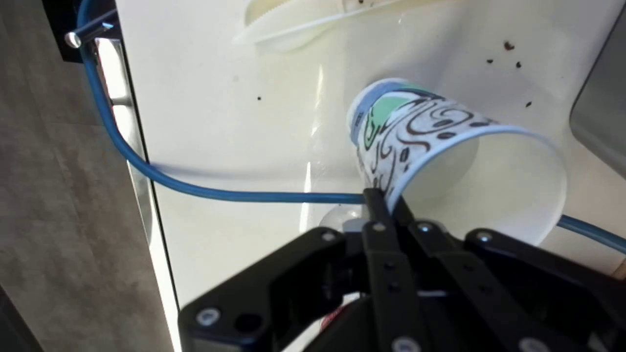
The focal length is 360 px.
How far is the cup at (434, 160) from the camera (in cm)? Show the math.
Real span ≈ 12.3 cm
Edge pixels: (348, 125), (561, 212)
Span in the image = sqrt((561 - 348)^2 + (212 - 125)^2) = 230 px
Depth = focal length * real span / span in the image = 360 * 12.3 / 230 = 19.3 cm
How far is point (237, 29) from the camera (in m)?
0.227
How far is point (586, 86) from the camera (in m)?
0.263
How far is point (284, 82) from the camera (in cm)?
25.0
